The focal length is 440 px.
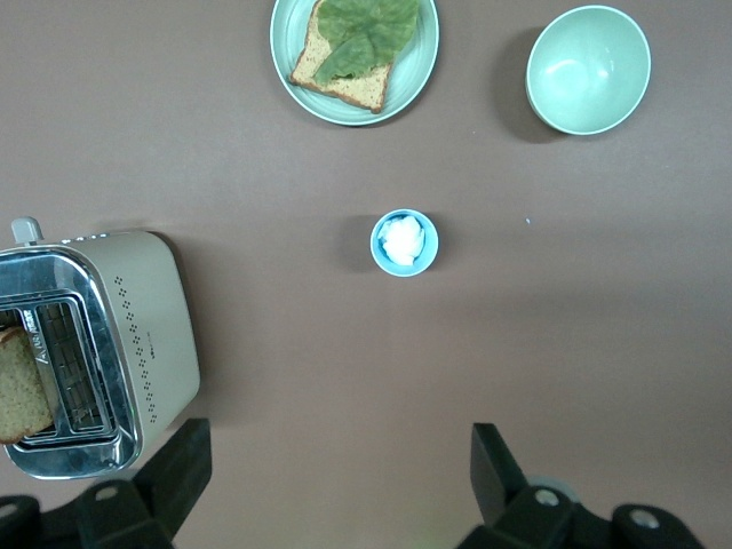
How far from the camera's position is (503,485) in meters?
0.11

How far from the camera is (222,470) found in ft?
2.18

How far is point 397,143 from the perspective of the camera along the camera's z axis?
0.56 meters

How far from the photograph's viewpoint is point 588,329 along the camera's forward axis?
0.60 m

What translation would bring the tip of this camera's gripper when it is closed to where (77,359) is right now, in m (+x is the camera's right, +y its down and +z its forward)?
(-0.299, 0.023, 0.300)

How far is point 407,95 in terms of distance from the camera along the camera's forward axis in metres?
0.54

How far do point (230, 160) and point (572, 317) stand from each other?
501mm

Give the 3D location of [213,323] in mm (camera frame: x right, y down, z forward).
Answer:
(-219, 61, 620)

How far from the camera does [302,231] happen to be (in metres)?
0.59

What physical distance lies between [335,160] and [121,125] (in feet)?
0.93

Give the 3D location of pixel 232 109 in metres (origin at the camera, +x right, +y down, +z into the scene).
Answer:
(-0.174, -0.217, 0.563)

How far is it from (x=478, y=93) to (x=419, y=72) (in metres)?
0.08

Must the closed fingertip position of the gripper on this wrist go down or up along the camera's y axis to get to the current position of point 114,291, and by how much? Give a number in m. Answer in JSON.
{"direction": "up", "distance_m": 0.050}

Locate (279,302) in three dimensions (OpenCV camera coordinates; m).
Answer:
(-0.124, 0.032, 0.611)

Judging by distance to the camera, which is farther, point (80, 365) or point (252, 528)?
point (252, 528)

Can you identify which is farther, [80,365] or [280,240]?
[280,240]

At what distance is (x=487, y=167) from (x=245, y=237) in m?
0.33

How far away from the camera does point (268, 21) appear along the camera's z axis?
0.54 meters

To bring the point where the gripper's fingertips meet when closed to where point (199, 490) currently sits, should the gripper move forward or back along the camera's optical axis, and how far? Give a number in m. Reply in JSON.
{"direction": "back", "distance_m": 0.021}

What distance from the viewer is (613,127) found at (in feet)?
1.80

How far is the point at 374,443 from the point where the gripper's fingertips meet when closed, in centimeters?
51.4

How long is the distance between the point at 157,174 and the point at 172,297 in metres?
0.17

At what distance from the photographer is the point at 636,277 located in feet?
1.92

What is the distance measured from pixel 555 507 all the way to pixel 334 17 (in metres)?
0.55

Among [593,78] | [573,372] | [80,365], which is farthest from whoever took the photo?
[573,372]

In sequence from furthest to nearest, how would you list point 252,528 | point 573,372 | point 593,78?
1. point 252,528
2. point 573,372
3. point 593,78

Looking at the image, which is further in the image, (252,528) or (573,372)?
(252,528)
